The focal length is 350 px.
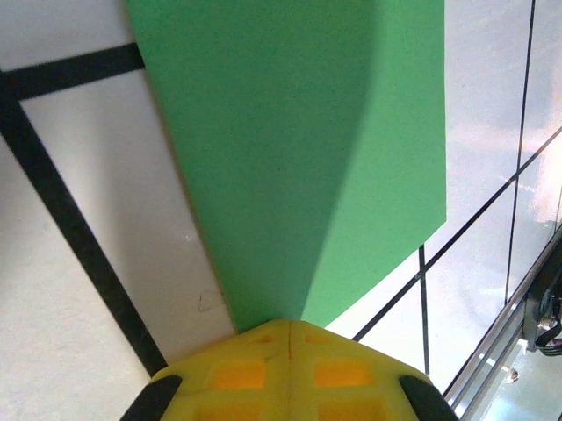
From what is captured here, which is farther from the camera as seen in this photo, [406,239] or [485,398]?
[485,398]

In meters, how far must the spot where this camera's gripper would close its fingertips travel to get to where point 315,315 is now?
0.013

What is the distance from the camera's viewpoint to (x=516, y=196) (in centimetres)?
20.0

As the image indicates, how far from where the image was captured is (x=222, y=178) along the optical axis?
7.2cm

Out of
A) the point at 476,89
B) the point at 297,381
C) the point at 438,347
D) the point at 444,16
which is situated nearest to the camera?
the point at 297,381

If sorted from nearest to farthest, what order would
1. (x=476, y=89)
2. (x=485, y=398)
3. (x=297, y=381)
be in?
(x=297, y=381)
(x=476, y=89)
(x=485, y=398)

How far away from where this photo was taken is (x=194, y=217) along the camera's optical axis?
70mm

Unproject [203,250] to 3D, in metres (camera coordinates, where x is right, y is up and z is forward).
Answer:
(-0.016, -0.008, 0.073)

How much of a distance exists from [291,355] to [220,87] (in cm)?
5.6

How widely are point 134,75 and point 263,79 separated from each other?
27mm

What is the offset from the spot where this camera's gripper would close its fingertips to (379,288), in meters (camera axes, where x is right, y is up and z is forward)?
(0.034, 0.007, 0.029)

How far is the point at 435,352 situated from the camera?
172 mm

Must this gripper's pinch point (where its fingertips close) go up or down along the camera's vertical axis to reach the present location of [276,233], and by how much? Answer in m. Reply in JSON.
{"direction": "up", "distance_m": 0.029}

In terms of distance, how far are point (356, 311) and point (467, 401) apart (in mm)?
169

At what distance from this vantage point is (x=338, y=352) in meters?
0.073

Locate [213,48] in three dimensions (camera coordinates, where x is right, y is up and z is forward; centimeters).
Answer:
(-1.2, 3.1, 6.5)

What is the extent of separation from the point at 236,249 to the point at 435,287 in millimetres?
111

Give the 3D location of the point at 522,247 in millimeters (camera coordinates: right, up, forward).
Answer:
(163, -24, 231)

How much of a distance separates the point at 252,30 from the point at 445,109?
0.086 metres

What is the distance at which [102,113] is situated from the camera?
5.5cm

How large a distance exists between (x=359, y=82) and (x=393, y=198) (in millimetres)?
41

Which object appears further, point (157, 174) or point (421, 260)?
point (421, 260)

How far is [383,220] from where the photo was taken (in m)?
0.114

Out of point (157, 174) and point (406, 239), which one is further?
point (406, 239)

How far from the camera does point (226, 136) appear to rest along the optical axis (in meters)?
0.071

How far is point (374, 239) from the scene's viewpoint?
11.3 centimetres

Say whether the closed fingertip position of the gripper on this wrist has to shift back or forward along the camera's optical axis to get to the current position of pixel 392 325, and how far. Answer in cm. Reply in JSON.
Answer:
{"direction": "forward", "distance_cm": 4.2}
